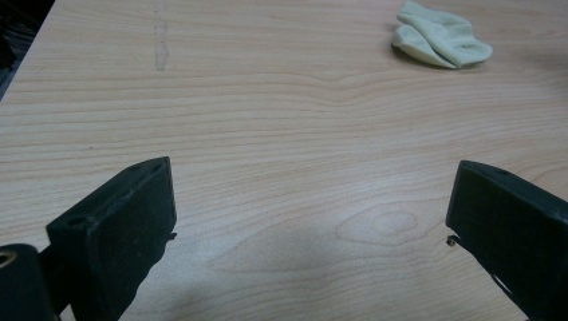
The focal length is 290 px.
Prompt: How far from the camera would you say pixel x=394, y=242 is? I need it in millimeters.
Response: 135mm.

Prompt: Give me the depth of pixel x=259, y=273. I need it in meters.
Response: 0.12m.

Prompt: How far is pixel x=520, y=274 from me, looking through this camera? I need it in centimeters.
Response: 7cm.

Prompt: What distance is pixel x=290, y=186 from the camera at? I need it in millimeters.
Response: 147mm.

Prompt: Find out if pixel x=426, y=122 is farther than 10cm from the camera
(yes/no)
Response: Yes.

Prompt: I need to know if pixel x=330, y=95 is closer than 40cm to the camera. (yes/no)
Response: Yes.

